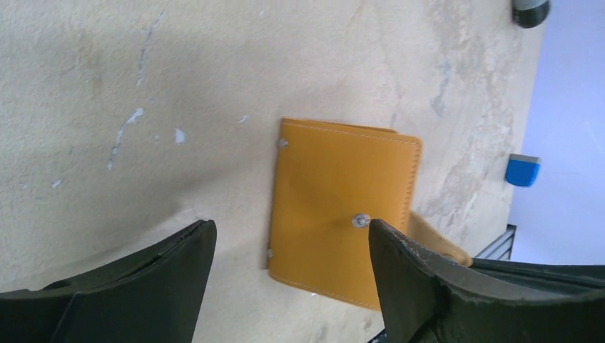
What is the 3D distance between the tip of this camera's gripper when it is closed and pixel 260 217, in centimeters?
5.3

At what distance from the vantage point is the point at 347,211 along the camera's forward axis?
0.179m

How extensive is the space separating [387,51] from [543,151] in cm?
48.6

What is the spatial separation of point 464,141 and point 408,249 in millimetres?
337

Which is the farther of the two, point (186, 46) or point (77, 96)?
point (186, 46)

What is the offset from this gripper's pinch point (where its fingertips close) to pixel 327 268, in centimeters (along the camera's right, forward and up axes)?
(2.0, 3.9, -3.2)

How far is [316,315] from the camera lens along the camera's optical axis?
10.08 inches

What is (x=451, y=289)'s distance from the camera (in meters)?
0.068

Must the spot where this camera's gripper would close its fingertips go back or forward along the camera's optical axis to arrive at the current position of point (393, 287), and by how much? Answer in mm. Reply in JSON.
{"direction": "back", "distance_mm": 41}

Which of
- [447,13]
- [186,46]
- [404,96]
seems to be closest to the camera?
[186,46]

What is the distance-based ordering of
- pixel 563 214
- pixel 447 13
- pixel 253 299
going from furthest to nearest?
pixel 563 214 > pixel 447 13 > pixel 253 299

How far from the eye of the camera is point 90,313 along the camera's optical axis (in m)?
0.061

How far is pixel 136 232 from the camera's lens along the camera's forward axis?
148mm

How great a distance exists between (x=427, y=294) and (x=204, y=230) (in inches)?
3.52

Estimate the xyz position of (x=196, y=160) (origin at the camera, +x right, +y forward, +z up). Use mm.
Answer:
(-58, 161, 7)

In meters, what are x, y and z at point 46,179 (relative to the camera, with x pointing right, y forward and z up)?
(-0.104, 0.121, -0.002)

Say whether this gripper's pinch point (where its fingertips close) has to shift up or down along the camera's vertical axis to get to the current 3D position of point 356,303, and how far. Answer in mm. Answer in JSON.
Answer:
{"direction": "down", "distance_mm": 52}

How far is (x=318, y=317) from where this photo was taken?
0.849 feet

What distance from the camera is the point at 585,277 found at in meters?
0.137

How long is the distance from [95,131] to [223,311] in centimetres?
12.8

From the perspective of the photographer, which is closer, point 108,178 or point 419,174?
point 108,178

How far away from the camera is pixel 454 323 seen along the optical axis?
2.55 inches

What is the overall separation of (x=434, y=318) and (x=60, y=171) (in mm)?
145

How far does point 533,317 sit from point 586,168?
2.142ft

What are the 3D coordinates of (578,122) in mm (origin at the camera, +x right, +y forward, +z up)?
(462, 516, 88)

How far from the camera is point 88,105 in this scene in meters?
0.126

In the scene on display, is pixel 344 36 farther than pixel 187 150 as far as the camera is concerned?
Yes
